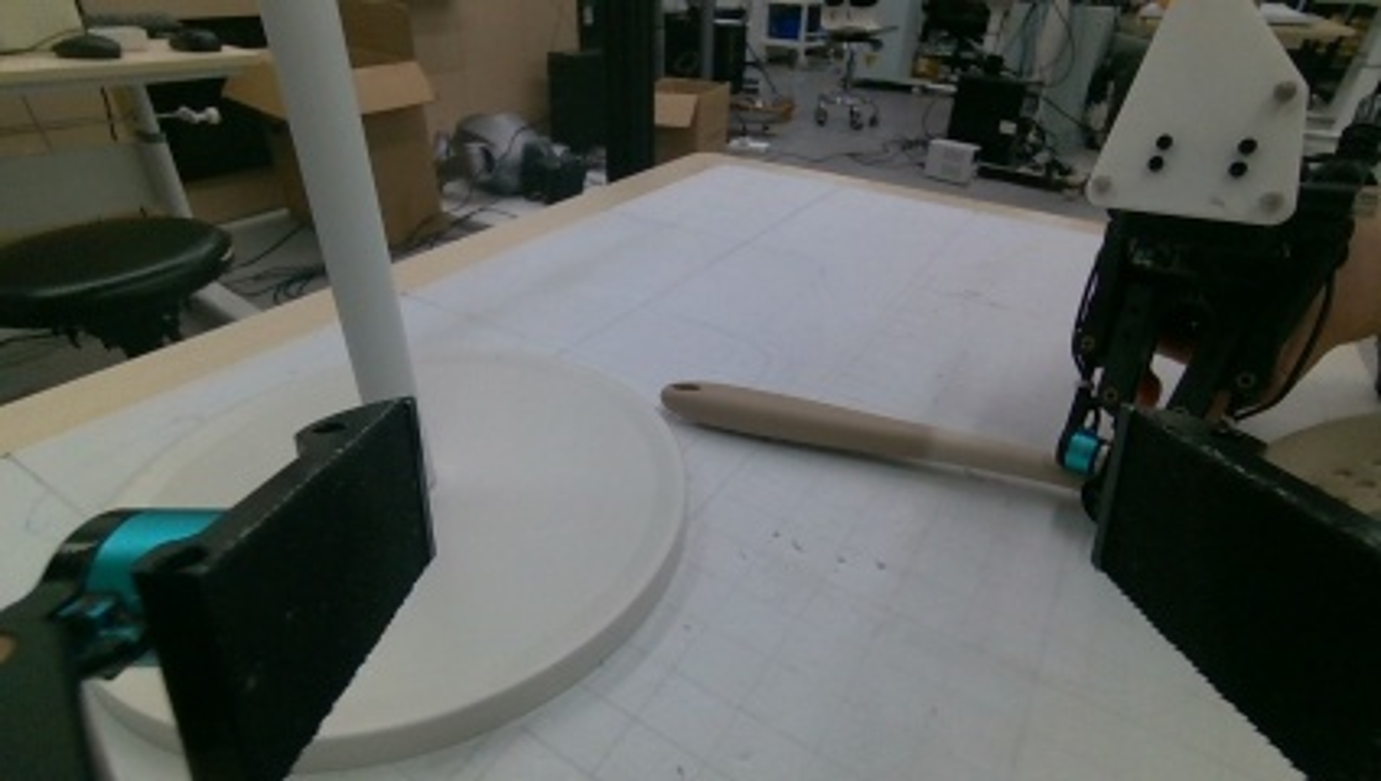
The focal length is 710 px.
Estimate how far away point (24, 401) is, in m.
0.33
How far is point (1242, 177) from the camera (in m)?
0.20
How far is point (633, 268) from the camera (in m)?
0.50
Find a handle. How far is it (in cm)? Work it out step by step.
Pixel: (789, 418)
Endpoints: (662, 395), (1062, 470)
Span in pixels = sqrt((1062 - 662)^2 + (470 - 395)^2) = 407 px
Physical span: about 17.1 cm
Depth = focal length * physical span / span in pixels = 710 * 17.1 / 407 = 29.8 cm
